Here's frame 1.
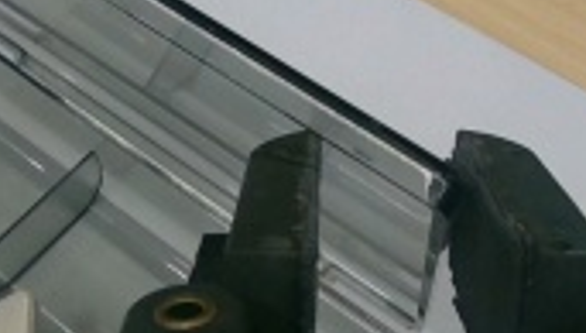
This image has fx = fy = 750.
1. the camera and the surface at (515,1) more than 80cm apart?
no
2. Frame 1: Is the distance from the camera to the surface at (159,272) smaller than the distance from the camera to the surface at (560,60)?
yes
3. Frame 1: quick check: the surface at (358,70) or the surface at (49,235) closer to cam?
surface at (49,235)
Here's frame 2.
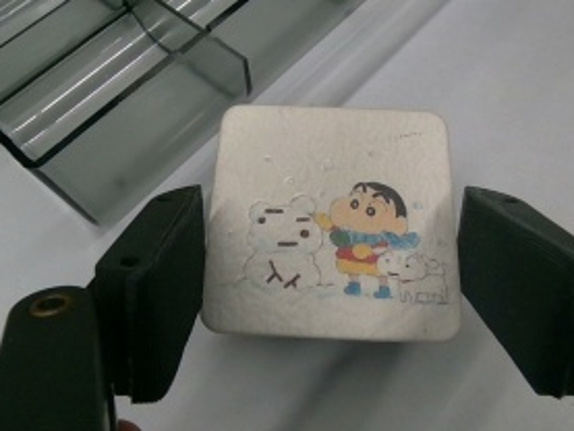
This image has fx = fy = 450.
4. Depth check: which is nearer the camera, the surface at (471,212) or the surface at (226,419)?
surface at (471,212)
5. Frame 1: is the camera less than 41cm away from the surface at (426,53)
yes
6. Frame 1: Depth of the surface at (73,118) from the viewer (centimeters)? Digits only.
28.6
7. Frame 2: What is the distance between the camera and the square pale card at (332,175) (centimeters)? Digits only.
9.8
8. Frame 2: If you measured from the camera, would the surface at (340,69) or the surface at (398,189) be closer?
surface at (398,189)
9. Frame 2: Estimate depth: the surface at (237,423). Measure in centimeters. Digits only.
11.3
